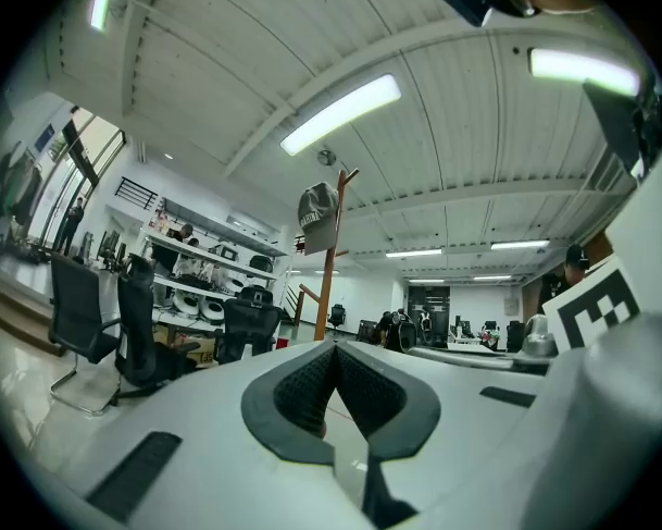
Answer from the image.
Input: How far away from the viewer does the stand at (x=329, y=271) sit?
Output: I'd estimate 51.6 centimetres.
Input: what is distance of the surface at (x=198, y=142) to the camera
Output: Depth: 152.8 centimetres.
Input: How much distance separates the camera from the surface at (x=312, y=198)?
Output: It's roughly 49.2 centimetres from the lens.
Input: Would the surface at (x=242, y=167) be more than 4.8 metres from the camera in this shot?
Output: no
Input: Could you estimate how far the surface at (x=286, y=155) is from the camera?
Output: 175.7 centimetres or so.
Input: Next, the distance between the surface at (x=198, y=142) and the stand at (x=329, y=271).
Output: They're about 264.5 centimetres apart.
